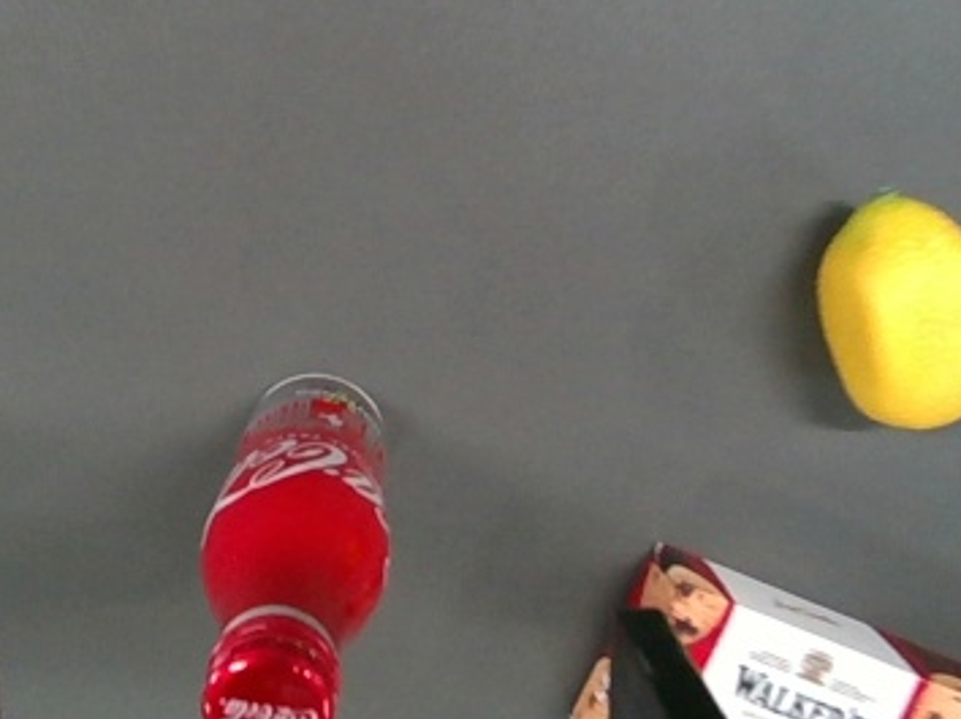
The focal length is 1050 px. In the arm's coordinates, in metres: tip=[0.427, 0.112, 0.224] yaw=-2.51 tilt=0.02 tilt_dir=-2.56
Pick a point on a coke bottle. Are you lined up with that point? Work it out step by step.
Coke bottle: at (294, 554)
Going straight down, the gripper lands at: (324, 330)
Error right in the image ≈ -0.006 m
Error up in the image ≈ -0.032 m
Image right, in the arm's axes = (cos(yaw), sin(yaw)) = (cos(-2.51), sin(-2.51)) = (-0.807, -0.590)
Image up, in the arm's axes = (-sin(yaw), cos(yaw)) = (0.590, -0.807)
Move = error right × image right + error up × image up = -0.006 × (-0.807, -0.590) + (-0.032) × (0.590, -0.807) = (-0.014, 0.029) m
Goal = tip + move = (0.427, 0.112) + (-0.014, 0.029) = (0.413, 0.141) m
Length of the move = √((-0.014)² + 0.029²) = 0.032 m
Lined up (within 0.02 m)? 0.032 ≥ 0.02, so no
